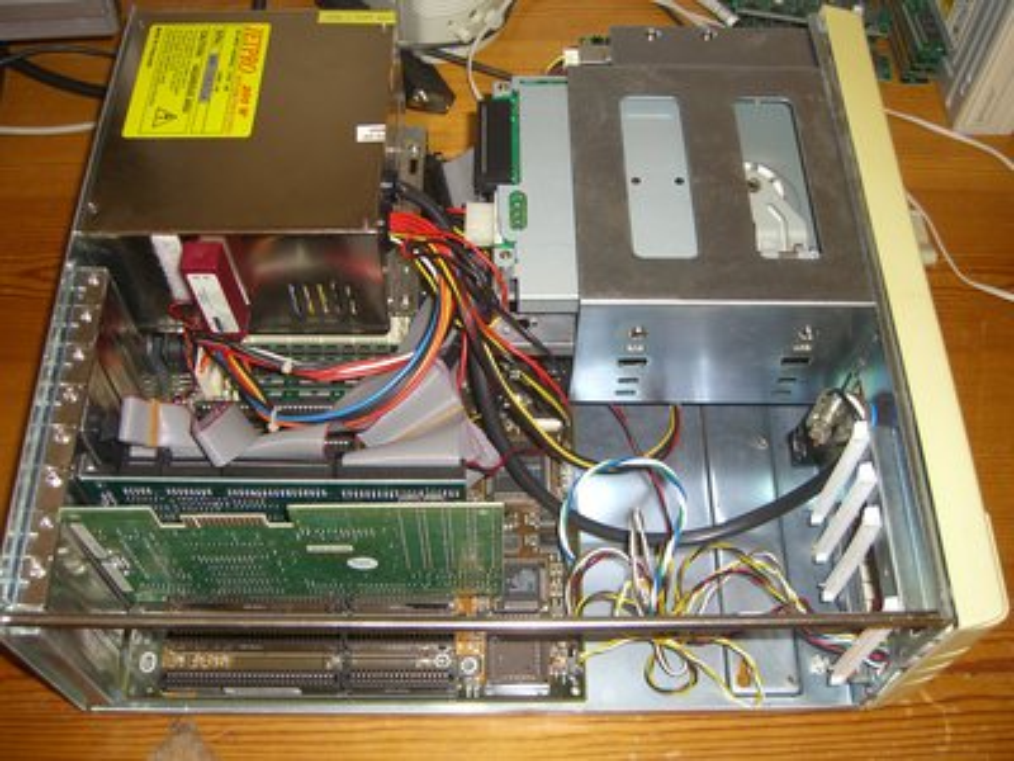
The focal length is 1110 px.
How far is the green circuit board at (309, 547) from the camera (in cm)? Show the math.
Endpoints: (87, 558), (503, 550)
Real span ≈ 18.6 cm
Span in the image = √((503 − 87)² + (558 − 550)²) = 416 px
Depth = focal length × real span / span in the image = 1110 × 18.6 / 416 = 49.6 cm
